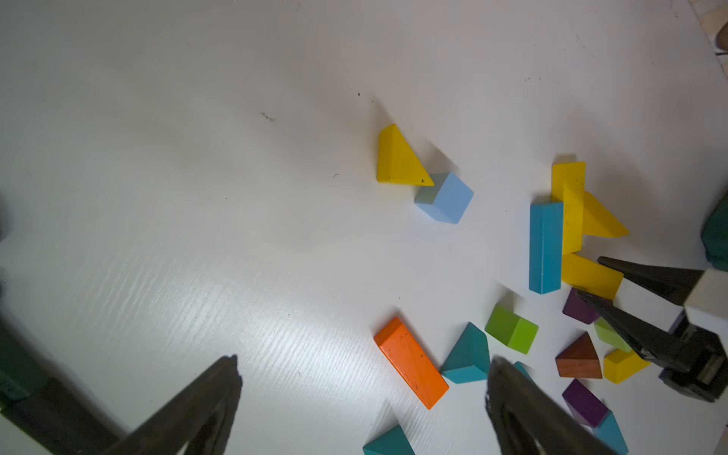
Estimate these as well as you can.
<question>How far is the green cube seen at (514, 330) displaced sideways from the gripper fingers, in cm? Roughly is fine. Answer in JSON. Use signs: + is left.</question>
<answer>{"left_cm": -15}</answer>
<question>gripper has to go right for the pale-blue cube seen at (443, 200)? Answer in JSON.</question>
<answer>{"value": true}</answer>
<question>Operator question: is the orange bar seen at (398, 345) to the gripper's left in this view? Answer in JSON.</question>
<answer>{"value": false}</answer>
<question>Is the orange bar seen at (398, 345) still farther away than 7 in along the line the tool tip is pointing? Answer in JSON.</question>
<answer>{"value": false}</answer>
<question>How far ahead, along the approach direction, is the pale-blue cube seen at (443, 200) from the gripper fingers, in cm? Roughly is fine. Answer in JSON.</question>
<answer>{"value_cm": 13}</answer>
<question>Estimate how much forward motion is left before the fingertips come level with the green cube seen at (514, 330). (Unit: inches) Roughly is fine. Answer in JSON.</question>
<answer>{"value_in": 4}</answer>
